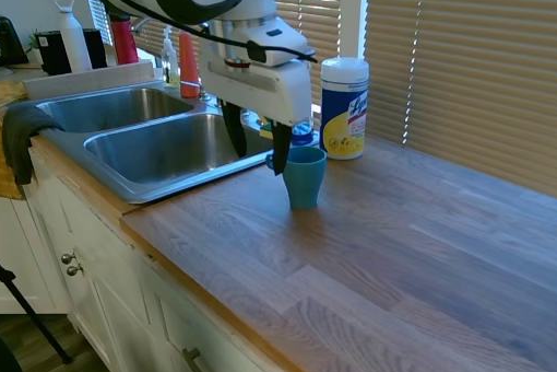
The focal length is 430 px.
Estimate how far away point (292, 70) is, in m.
0.519
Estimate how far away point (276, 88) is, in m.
0.541
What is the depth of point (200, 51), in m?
0.611
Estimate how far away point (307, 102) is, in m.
0.547
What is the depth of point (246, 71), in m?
0.566
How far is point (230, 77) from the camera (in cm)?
59.1
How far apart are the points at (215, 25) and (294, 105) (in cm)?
13.3
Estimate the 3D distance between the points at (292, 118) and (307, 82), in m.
0.048
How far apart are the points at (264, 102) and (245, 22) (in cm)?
9.9
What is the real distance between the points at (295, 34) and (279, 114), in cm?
9.8
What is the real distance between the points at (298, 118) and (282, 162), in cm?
10.2
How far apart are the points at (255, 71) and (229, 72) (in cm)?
6.2
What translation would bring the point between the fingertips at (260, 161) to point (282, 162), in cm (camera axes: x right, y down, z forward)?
3.7, 0.7, -3.8
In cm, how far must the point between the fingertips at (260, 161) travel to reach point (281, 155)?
6.1
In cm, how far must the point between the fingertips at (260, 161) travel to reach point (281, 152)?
6.5
